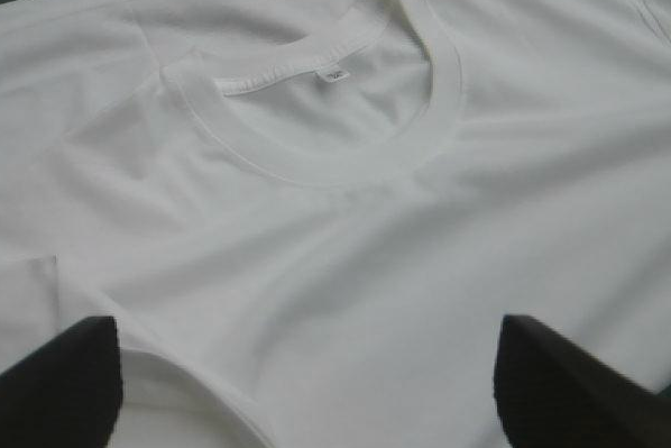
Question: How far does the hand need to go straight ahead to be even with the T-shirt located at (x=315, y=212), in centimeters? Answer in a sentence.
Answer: The fingertips would draw even with the T-shirt located at (x=315, y=212) after a forward move of 18.9 cm.

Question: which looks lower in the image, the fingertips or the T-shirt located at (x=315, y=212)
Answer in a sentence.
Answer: The fingertips are lower in the image.

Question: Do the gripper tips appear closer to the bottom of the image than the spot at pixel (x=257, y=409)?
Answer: No.

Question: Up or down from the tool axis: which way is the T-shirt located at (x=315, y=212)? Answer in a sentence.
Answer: In the gripper's own frame, the vertical direction toward the T-shirt located at (x=315, y=212) is down.

